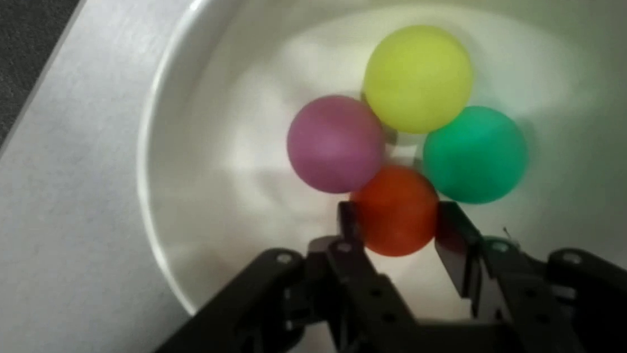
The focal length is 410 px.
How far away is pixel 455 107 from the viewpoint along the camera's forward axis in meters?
0.153

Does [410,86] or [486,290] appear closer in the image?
[486,290]

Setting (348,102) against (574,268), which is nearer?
(574,268)

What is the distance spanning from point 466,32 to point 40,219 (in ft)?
0.753

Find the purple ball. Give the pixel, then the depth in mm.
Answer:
(336, 144), 158 mm

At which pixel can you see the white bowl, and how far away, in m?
[205,152], 0.164 m

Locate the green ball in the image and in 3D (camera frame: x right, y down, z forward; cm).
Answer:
(476, 154), at (6.3, -0.9, 15.8)

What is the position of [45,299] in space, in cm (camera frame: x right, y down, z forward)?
(-15.9, 7.3, 24.7)

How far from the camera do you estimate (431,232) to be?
0.555 feet

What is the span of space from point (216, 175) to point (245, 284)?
77 millimetres

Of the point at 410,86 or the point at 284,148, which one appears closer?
the point at 410,86

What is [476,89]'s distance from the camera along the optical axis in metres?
0.175

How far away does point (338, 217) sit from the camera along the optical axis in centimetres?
15.7

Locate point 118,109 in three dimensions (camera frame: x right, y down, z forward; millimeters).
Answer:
(-93, -32, 196)

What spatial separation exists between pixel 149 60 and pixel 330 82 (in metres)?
0.083

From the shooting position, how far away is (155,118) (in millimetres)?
121

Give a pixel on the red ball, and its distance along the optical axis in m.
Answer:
(399, 213), 0.163 m

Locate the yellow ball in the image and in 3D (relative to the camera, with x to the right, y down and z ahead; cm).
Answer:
[419, 78], at (3.8, -3.5, 14.6)

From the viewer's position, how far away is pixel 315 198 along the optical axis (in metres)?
0.204

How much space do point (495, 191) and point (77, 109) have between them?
191 mm

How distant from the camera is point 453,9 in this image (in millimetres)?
154

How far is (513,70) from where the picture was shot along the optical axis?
16.7cm
